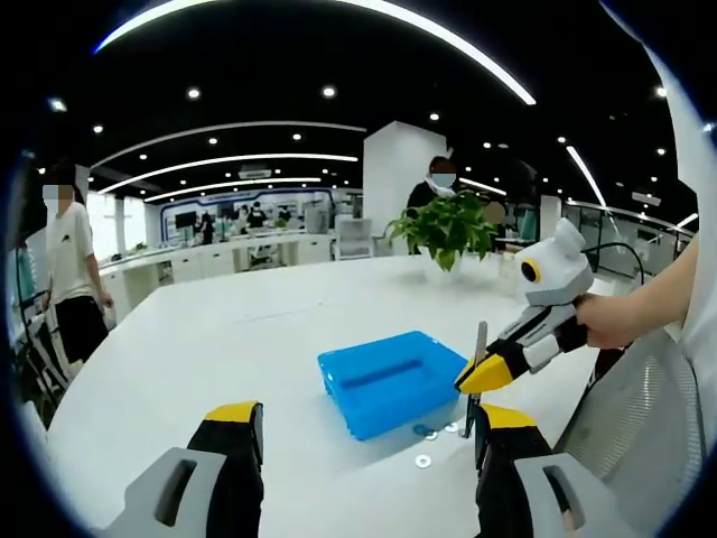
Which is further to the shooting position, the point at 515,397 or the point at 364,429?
the point at 515,397

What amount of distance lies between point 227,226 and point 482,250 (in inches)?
212.23

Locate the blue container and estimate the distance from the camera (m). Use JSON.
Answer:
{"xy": [398, 380], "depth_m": 0.322}

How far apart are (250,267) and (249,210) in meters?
1.52

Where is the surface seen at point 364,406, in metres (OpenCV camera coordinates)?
(-0.008, 0.142, 0.271)

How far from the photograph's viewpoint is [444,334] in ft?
1.51

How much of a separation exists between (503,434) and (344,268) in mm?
1013

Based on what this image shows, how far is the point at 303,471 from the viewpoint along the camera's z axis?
0.18m

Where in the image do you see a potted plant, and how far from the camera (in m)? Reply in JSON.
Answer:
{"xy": [443, 224], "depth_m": 0.693}

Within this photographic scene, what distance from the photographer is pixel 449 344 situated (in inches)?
16.62

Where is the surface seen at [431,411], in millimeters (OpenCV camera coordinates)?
(76, 149, 262)

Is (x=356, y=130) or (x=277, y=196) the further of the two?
(x=277, y=196)

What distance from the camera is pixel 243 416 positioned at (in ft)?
0.27

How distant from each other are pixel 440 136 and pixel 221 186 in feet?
15.50

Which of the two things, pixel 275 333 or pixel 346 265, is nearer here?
pixel 275 333

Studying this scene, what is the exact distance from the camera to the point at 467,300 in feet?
2.14

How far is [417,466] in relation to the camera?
0.608 ft

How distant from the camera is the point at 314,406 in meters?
0.27

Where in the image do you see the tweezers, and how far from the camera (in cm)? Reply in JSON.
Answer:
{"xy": [481, 353], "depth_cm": 20.1}

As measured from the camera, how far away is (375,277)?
2.970 feet
